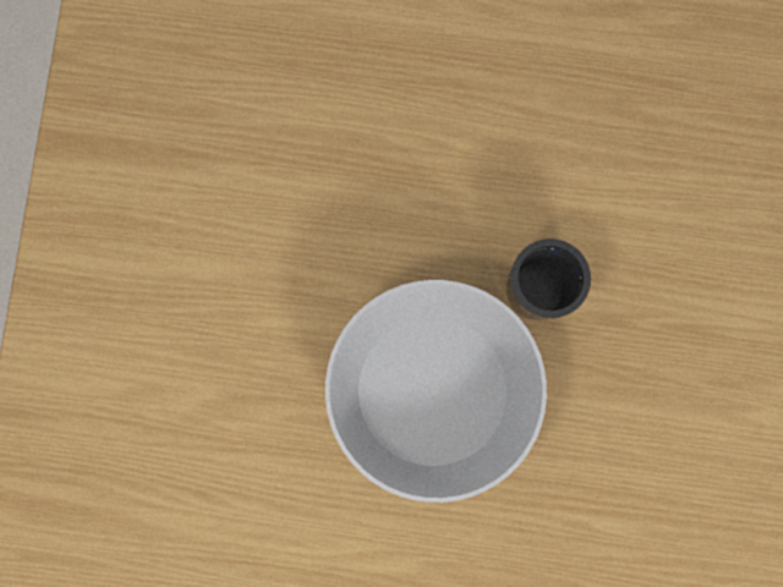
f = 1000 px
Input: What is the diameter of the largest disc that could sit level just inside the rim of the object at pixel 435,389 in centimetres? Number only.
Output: 12.1
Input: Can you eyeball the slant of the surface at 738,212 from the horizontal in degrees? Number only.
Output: 0
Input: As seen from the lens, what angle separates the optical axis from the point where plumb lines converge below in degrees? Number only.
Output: 6
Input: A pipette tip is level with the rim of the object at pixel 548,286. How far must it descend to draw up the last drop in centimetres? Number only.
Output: 5.1
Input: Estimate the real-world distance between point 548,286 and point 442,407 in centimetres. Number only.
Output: 10.2
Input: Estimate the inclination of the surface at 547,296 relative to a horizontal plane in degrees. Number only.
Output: 0
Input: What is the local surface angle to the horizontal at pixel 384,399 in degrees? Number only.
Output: 0
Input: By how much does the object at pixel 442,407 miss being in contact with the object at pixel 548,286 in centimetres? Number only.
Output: 0.7
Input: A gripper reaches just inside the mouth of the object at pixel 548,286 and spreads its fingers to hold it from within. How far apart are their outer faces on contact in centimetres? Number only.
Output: 3.8
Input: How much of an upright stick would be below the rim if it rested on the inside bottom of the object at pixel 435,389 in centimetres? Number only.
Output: 5.1
